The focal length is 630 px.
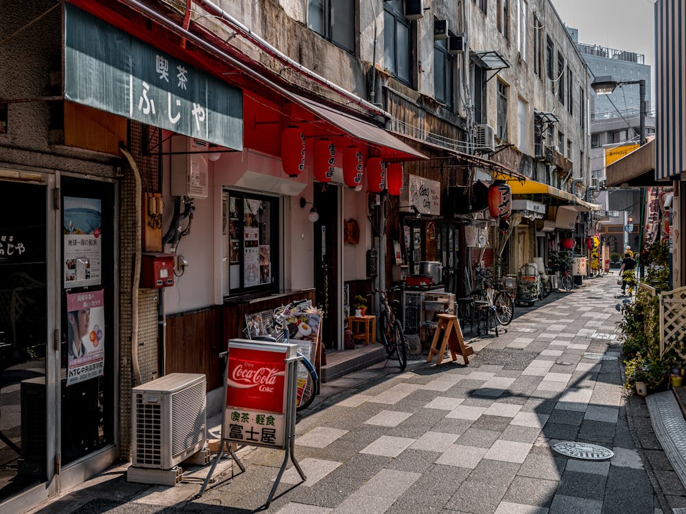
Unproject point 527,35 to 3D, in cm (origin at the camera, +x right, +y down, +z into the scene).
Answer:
(771, -930, 2645)

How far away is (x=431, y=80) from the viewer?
16.3 m

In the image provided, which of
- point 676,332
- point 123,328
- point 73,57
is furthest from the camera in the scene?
point 676,332

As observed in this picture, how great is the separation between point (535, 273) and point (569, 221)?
10.7m

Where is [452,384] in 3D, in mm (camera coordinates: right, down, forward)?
(1795, 2101, 10341)

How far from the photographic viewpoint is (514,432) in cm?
772

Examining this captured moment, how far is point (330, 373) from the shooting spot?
10.5 meters

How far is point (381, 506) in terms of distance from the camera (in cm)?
553

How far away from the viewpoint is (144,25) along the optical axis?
6202 mm

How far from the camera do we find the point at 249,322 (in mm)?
8438

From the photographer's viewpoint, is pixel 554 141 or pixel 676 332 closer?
pixel 676 332

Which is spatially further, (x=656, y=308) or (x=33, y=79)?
(x=656, y=308)

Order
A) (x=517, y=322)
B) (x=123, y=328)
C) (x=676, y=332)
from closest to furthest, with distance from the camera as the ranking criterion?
(x=123, y=328)
(x=676, y=332)
(x=517, y=322)

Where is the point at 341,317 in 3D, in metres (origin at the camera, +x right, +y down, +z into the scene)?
(-0.02, 1.17, 12.12)

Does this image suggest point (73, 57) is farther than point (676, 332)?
No

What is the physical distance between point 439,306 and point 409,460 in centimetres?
730

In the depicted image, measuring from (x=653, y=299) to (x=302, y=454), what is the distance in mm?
6588

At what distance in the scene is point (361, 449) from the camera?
7056mm

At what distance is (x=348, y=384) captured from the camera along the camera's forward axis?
1028 cm

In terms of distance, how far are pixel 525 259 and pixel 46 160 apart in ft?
82.4

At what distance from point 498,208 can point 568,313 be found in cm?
567

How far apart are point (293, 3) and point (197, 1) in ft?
12.9

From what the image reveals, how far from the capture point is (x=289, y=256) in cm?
1047
